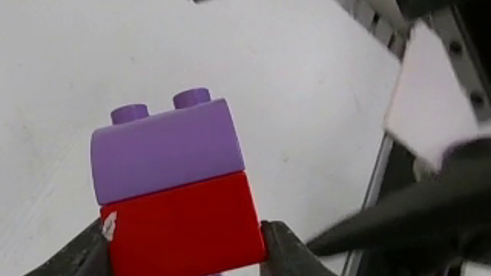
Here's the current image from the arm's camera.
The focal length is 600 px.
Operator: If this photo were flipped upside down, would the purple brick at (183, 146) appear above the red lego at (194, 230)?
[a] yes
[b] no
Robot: b
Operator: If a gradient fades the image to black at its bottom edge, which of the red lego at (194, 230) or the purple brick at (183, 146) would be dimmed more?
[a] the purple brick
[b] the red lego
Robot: b
